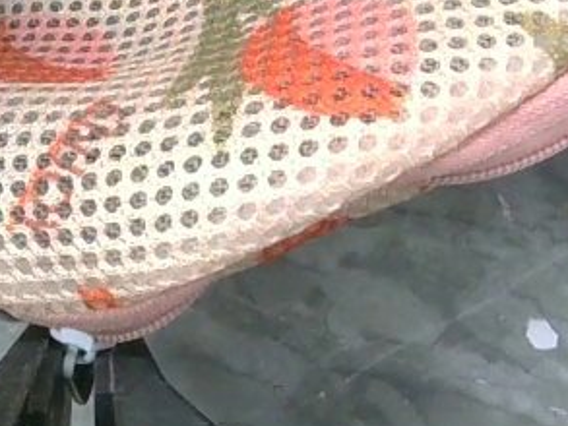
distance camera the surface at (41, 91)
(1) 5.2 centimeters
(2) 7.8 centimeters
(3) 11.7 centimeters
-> 3
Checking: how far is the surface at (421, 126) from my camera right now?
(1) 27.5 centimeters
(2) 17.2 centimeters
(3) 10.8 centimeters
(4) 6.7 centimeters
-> 3
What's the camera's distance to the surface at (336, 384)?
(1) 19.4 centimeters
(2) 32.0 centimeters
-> 1
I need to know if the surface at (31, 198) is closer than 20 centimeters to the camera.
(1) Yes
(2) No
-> 1
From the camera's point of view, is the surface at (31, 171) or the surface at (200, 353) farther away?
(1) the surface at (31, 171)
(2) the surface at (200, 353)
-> 2
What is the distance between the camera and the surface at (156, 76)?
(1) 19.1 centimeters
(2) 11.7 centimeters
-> 2
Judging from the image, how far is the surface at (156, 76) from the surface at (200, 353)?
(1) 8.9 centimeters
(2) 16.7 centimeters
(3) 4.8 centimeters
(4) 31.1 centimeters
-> 1
